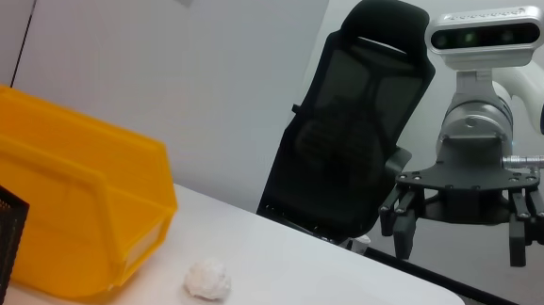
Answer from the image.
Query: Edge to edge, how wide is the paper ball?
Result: The breadth of the paper ball is about 4.5cm.
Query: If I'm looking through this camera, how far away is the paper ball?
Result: The paper ball is at a depth of 55.6cm.
